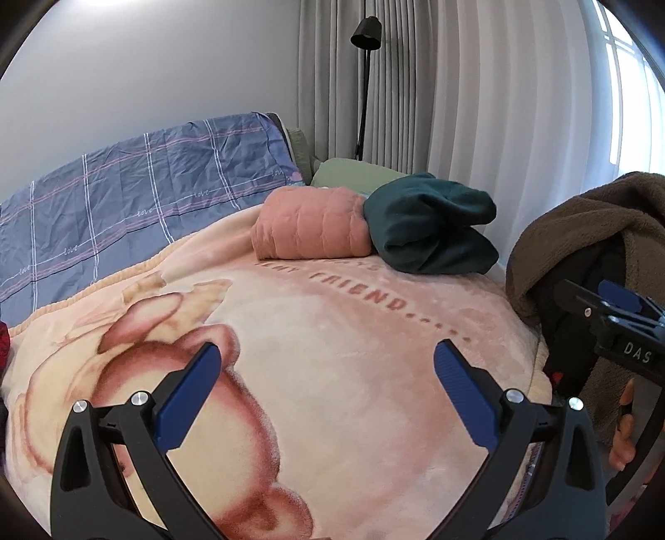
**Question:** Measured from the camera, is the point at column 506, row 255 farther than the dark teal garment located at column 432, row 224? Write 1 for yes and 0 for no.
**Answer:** 1

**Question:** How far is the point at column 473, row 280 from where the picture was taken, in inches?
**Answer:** 17.2 in

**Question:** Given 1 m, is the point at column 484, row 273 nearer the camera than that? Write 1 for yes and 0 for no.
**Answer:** 1

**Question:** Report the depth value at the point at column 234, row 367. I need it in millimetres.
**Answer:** 282 mm

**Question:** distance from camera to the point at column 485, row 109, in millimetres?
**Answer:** 740 mm

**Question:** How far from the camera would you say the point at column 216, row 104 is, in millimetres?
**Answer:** 1055 mm

